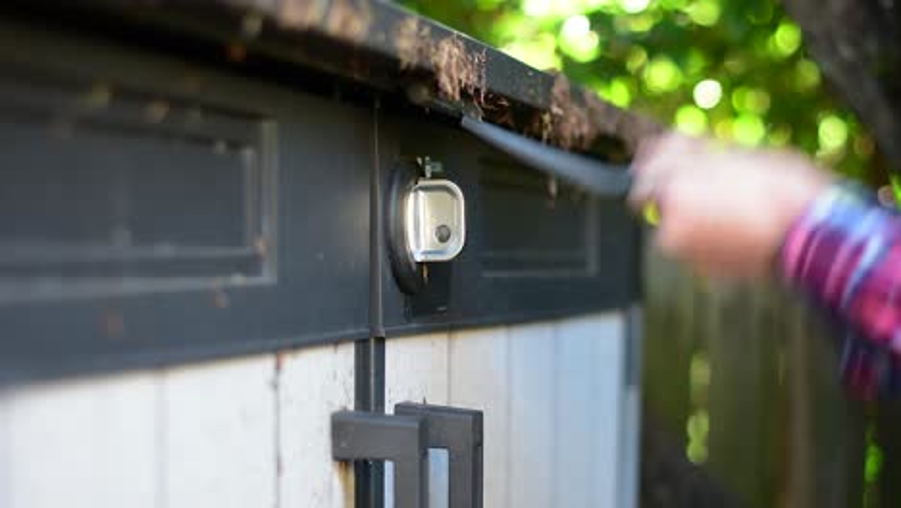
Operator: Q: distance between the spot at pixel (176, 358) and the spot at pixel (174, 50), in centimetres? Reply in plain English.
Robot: ~17.5 cm
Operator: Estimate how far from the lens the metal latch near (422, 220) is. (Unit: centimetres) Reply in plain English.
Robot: About 115.2 cm.
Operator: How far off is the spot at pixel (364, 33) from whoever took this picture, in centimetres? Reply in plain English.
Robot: About 94.6 cm.
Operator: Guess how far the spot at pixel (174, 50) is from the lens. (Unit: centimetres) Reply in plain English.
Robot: Roughly 91.3 cm.
